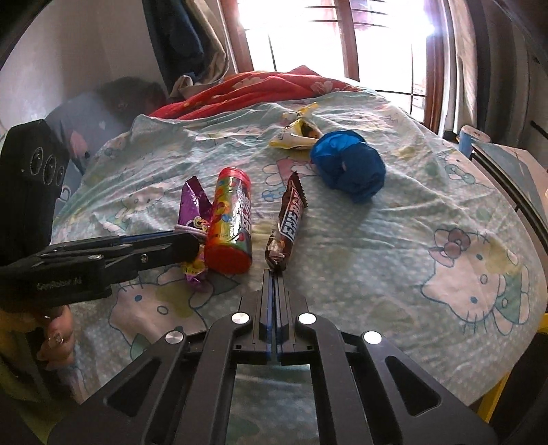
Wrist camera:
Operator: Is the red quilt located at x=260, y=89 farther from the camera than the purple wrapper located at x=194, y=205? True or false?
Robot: True.
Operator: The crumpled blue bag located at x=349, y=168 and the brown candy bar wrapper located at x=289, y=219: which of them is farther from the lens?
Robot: crumpled blue bag
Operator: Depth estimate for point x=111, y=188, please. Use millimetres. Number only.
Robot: 308
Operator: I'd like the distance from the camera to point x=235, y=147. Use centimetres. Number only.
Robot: 27.7
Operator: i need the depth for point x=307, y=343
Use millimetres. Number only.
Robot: 67
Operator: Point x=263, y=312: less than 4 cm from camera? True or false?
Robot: False.
